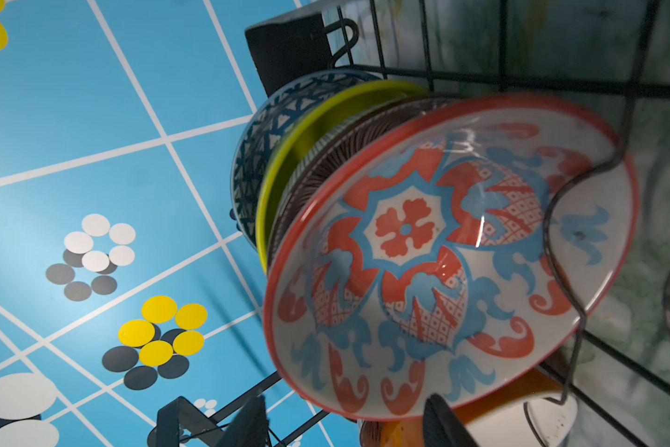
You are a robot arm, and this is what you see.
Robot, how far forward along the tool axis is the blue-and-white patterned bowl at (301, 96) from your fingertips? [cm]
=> about 8.4 centimetres
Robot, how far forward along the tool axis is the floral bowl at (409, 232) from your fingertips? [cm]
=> about 6.4 centimetres
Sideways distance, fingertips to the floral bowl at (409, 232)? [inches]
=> 1.3 inches right
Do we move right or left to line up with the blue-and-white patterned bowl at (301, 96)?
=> left
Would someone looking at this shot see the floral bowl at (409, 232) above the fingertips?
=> yes
